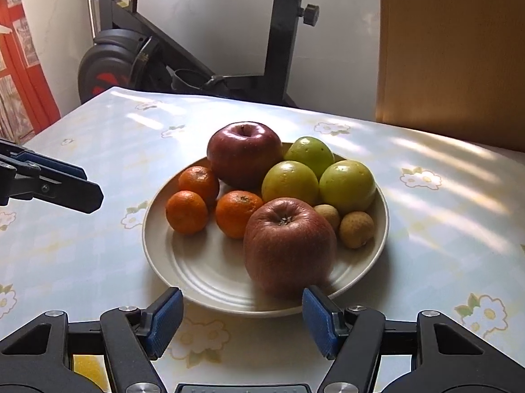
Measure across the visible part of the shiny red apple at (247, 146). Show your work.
Real span: about 6.5 cm
Opposite edges: (219, 179), (266, 126)
Span in the image = sqrt((266 - 219)^2 + (179 - 126)^2) = 71 px
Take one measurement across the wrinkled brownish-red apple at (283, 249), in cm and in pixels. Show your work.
Real span: about 6.0 cm
Opposite edges: (246, 269), (330, 224)
Span in the image = sqrt((330 - 246)^2 + (269 - 224)^2) = 95 px
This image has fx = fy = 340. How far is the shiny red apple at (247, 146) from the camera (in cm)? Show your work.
Depth = focal length * real span / span in the image = 340 * 6.5 / 71 = 31.1 cm
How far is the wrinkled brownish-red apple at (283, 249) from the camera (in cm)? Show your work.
Depth = focal length * real span / span in the image = 340 * 6.0 / 95 = 21.5 cm
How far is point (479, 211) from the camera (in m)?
0.266
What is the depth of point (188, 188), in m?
0.294
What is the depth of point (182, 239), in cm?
28.3
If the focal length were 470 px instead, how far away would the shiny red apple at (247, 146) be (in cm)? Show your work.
Depth = focal length * real span / span in the image = 470 * 6.5 / 71 = 43.0 cm
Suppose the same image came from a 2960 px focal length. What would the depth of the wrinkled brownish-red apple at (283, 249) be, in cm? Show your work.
Depth = focal length * real span / span in the image = 2960 * 6.0 / 95 = 186.9 cm
